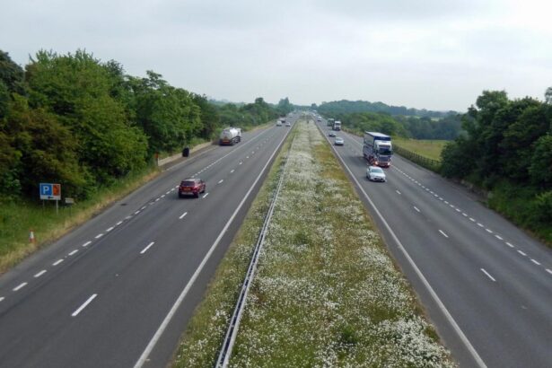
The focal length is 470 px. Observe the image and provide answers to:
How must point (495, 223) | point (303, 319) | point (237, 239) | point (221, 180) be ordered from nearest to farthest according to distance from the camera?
1. point (303, 319)
2. point (237, 239)
3. point (495, 223)
4. point (221, 180)

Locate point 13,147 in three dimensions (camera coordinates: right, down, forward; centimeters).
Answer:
(-1746, -241, 3092)

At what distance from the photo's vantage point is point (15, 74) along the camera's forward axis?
178ft

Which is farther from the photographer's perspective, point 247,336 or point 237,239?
point 237,239

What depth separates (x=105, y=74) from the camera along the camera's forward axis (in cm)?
4850

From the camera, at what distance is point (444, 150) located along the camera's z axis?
62781 millimetres

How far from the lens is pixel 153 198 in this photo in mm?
42062

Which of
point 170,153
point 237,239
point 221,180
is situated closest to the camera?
point 237,239

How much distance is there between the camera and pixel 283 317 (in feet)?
60.4

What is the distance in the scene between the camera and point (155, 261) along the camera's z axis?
25.5 meters

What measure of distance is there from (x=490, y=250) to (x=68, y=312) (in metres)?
24.7

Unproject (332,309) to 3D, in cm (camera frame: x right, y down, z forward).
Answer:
(234, 517, 1925)

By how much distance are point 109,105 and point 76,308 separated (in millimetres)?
26298

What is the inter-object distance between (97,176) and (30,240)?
1430 centimetres

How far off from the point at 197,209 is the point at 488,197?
28.6 metres

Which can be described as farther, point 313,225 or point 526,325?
point 313,225

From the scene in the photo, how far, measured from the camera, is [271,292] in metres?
20.7

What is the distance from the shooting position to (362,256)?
26.2m

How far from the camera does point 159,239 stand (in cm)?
2977

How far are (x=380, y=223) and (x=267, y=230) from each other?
9.53 meters

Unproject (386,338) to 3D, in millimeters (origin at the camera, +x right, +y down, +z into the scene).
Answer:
(4055, 5686, 17109)

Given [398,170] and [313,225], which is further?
[398,170]

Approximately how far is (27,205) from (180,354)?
2165 cm
